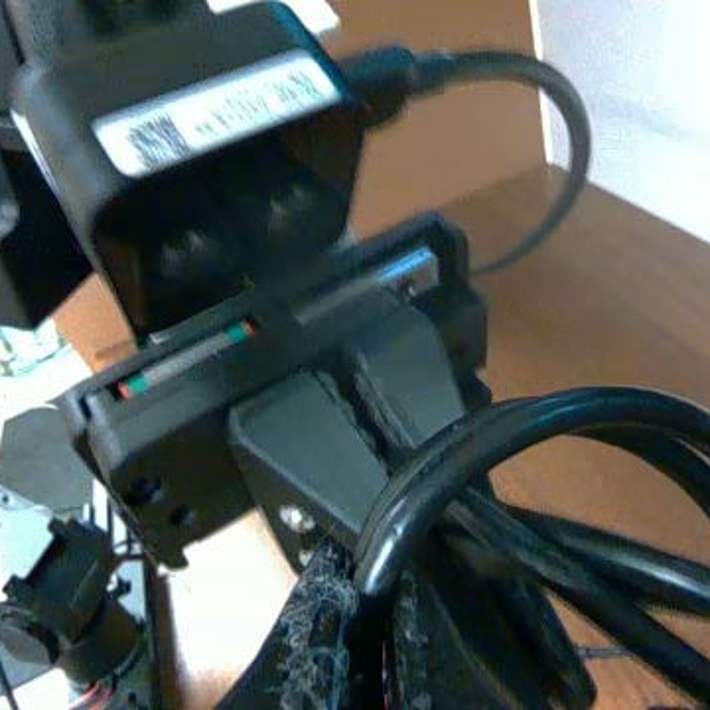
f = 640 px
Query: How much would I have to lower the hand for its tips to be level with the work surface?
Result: I'd estimate 40.1 centimetres.
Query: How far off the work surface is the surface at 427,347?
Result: Its height is 40.3 centimetres.
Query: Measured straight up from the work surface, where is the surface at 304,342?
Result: Its height is 40.9 centimetres.
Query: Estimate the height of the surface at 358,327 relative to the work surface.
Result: It's 40.8 centimetres up.
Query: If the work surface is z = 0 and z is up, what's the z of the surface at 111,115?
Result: Its height is 46.7 centimetres.
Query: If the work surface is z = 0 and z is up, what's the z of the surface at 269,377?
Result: It's 40.8 centimetres up.
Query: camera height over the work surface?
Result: The camera is at 48.4 centimetres.
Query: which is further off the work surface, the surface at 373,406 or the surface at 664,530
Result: The surface at 373,406 is higher.
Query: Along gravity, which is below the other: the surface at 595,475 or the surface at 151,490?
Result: The surface at 595,475 is lower.
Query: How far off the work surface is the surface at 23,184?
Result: It's 43.2 centimetres up.
